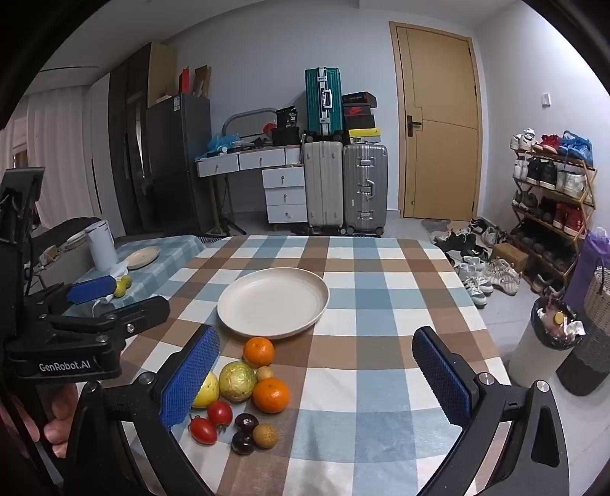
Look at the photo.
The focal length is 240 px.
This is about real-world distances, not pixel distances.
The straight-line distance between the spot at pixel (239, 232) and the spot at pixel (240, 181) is 58.8 cm.
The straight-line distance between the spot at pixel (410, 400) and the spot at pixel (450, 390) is 20.4 cm.
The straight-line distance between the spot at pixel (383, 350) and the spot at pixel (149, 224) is 280.7 cm.
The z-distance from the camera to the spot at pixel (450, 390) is 6.9 cm.
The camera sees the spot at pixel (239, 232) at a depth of 209.6 cm.
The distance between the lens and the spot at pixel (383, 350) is 30.5 cm.
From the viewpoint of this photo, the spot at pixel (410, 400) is 22.7 cm away.
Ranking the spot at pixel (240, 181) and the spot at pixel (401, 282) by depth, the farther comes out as the spot at pixel (240, 181).
